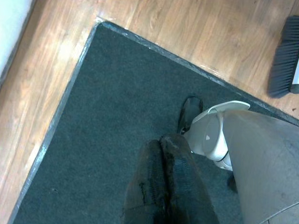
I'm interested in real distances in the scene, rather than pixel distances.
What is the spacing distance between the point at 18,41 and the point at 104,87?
0.291 m

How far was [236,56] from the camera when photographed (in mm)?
652

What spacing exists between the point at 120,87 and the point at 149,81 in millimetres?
97

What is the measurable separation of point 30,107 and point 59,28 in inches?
10.55

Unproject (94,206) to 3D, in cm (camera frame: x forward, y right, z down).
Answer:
(67.3, -19.3, 33.1)

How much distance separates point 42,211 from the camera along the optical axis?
653 mm

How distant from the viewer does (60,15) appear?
1.984ft

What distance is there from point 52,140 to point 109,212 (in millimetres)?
325

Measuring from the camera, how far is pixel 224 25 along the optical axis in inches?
24.94

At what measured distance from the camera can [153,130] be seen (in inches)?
26.21

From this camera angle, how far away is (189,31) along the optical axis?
62.7cm

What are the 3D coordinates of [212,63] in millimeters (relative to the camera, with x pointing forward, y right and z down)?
(644, 212, -162)

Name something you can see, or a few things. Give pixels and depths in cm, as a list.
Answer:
- dark grey floor mat (101, 132): 64.7 cm

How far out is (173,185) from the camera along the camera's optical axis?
0.204 ft

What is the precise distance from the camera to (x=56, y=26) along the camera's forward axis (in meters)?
0.607
